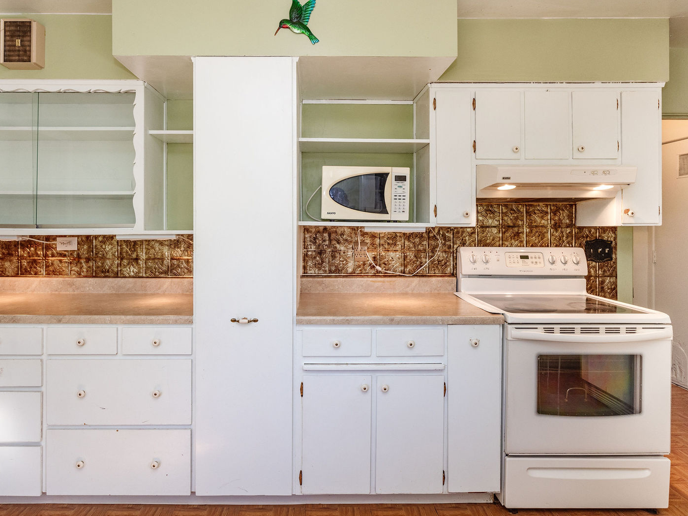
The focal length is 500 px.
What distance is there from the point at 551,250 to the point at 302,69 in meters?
1.75

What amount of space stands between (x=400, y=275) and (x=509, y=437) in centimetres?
106

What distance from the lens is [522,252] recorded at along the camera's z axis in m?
2.97

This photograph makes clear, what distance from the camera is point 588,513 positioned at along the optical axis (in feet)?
7.68

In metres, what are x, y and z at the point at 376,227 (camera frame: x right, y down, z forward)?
(0.17, -0.16, 2.65)

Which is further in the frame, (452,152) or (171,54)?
(452,152)

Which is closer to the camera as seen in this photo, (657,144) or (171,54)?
(171,54)

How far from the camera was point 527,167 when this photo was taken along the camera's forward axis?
248 centimetres

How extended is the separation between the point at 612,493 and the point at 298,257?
5.83 feet

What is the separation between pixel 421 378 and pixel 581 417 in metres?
0.72

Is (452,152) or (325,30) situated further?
(452,152)

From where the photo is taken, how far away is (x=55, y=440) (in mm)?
2217

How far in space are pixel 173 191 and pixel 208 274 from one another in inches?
33.1

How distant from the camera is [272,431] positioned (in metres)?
2.27

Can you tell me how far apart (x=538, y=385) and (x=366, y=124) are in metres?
1.65

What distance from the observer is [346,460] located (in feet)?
7.50

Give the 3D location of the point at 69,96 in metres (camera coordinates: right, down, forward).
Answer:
(-1.42, -0.83, 2.49)

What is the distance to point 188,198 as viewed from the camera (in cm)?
284

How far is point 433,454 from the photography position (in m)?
2.31

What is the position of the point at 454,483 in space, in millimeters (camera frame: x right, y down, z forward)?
(492, 1016, 2321)

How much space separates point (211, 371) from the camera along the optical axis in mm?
2252
